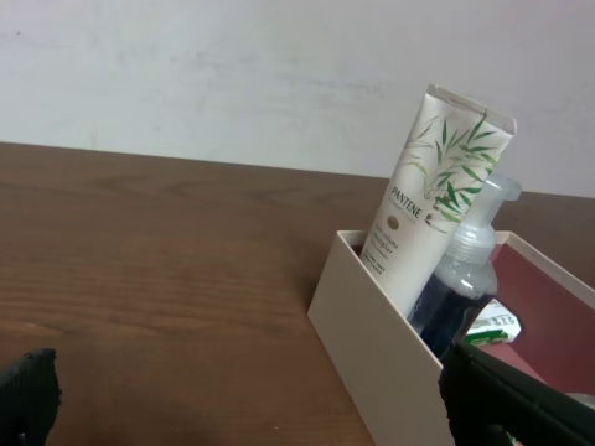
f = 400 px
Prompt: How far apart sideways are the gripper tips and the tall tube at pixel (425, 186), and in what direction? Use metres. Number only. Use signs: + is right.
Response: 0.114

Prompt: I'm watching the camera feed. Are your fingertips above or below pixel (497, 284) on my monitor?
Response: below

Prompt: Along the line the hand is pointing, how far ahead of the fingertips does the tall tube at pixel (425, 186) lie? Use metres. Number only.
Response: 0.163

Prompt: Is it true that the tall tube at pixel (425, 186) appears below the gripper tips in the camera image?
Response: no

